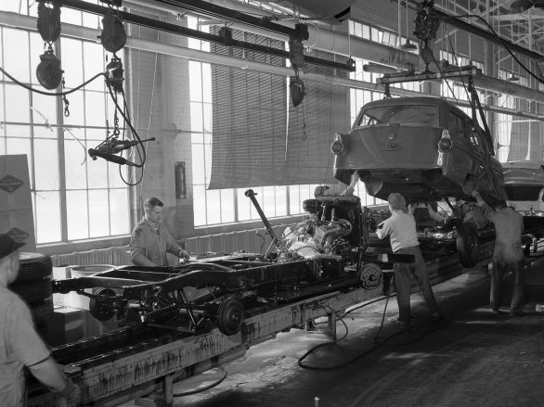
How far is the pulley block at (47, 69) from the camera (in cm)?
565.2
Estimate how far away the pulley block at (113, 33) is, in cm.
510.5
